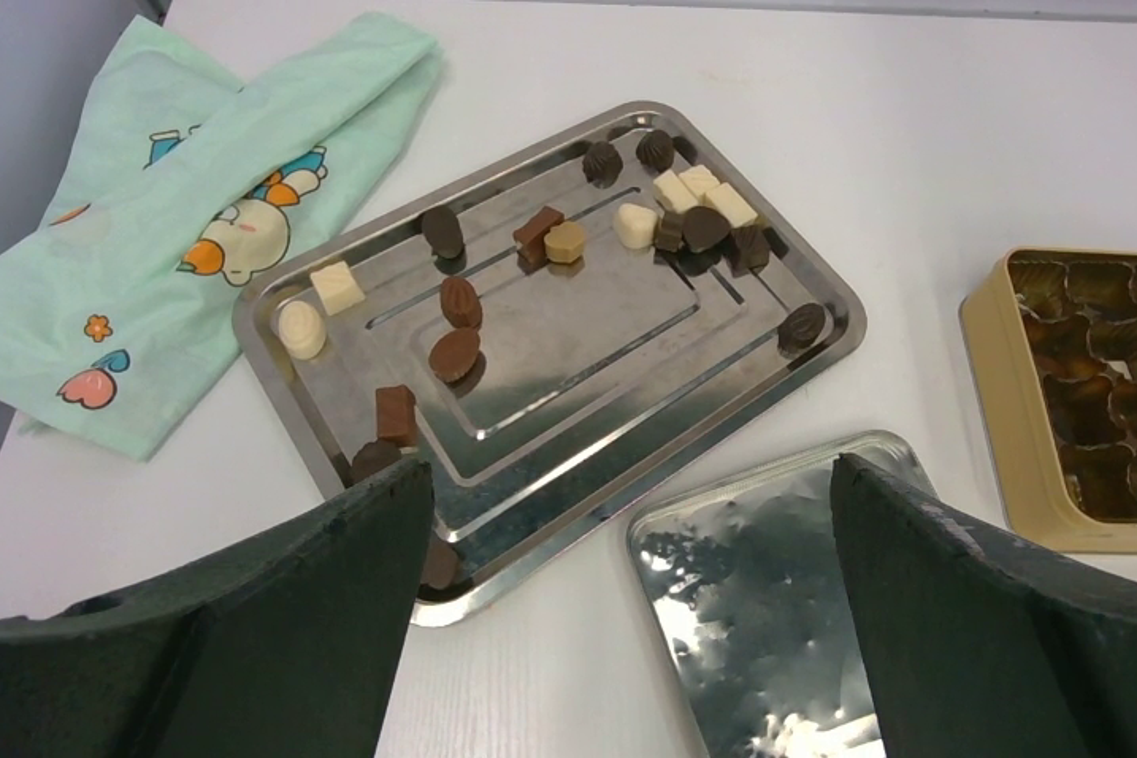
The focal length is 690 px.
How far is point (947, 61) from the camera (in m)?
0.588
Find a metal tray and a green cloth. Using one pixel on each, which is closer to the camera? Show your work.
Metal tray: pixel (635, 365), depth ~ 43.7 cm
Green cloth: pixel (92, 313), depth ~ 39.7 cm
Comparison: 39.7 < 43.7
Closer: green cloth
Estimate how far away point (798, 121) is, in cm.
54.5
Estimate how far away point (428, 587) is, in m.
0.364
